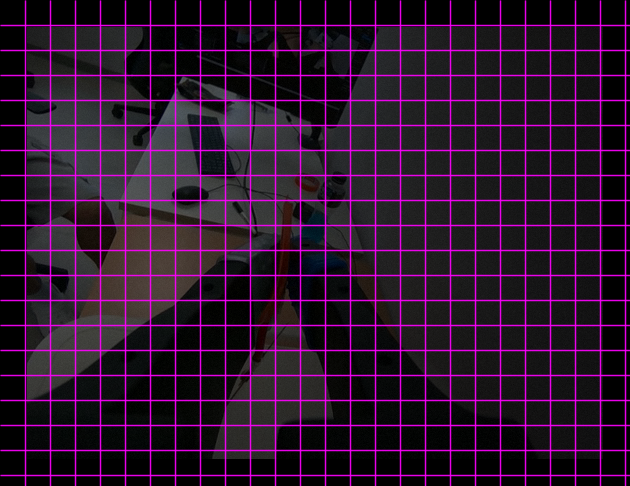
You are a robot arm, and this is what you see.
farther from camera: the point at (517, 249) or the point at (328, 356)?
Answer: point at (517, 249)
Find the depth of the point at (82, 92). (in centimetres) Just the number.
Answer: 239.4
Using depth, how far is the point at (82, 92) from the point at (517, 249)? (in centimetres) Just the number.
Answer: 286.0
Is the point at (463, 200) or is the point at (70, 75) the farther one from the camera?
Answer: point at (70, 75)
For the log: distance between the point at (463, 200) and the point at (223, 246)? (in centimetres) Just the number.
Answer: 58.2
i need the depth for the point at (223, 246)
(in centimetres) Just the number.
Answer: 89.1
